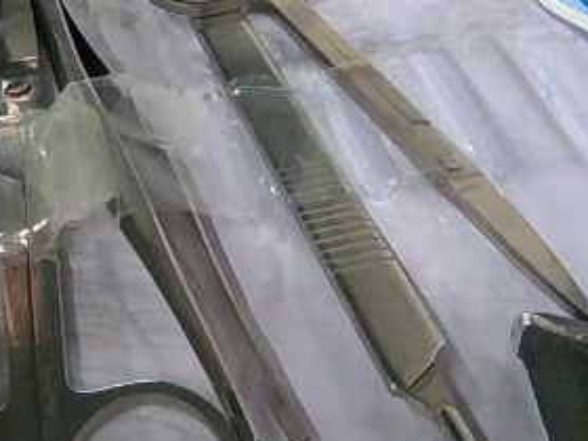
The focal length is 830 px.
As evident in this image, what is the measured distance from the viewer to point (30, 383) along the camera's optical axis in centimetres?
9.6

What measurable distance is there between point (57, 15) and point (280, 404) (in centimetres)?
9.0

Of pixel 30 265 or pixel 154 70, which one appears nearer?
pixel 30 265

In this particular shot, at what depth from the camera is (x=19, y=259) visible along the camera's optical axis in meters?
0.11

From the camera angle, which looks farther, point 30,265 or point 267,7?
point 267,7

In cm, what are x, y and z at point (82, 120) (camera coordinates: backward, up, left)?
(-12.7, 1.6, 3.3)

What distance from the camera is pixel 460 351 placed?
0.349 feet

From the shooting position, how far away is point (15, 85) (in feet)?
0.45

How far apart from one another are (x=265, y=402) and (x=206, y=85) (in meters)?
0.06

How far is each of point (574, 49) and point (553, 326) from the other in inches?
2.39

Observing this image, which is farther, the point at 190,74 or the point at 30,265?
the point at 190,74

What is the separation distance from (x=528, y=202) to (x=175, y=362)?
56 mm

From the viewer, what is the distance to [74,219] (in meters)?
0.12

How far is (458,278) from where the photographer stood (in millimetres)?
115

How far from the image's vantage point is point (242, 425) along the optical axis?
96 millimetres

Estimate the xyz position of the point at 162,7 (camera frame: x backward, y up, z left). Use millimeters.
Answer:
(-159, 41, 25)

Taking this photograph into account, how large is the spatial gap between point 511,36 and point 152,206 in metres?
0.07

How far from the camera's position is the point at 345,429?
3.90 inches

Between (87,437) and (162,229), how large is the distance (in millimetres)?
33

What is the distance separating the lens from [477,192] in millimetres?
125

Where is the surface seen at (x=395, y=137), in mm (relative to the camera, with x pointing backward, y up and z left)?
(-134, 13, -15)
